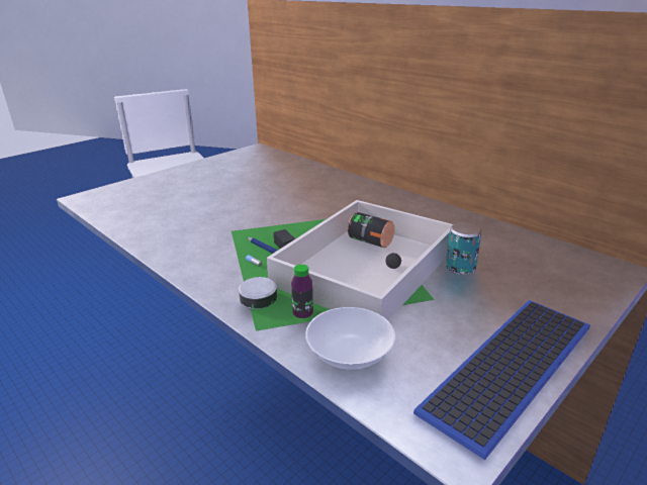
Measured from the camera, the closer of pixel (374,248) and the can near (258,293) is the can near (258,293).
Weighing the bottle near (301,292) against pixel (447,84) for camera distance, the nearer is the bottle near (301,292).
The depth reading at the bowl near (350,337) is 39.3 inches.
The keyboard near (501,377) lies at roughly 34.6 inches from the camera.
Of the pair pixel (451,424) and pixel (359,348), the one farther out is pixel (359,348).
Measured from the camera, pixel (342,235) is 54.8 inches away.
